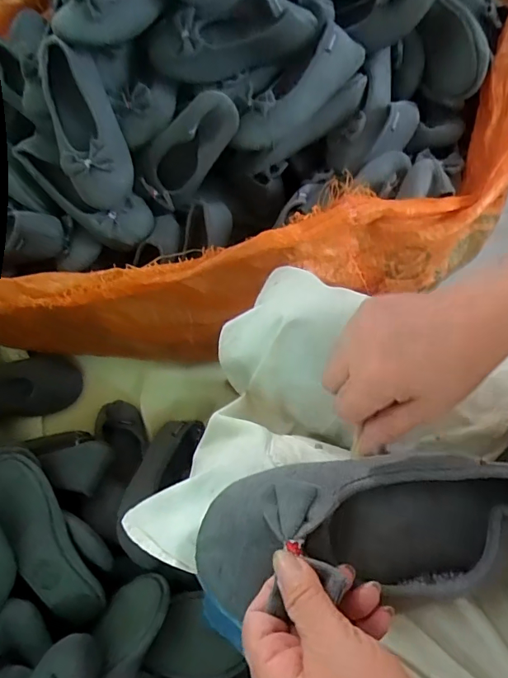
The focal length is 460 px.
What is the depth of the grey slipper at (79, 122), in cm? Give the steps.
Edge pixels: (56, 36), (100, 211)
Real span across the line of sight ≈ 26.8 cm
Span in the image = √((100 - 56)² + (211 - 36)²) = 180 px
Distance from the camera = focal length · real span / span in the image = 460 · 26.8 / 180 = 68.5 cm
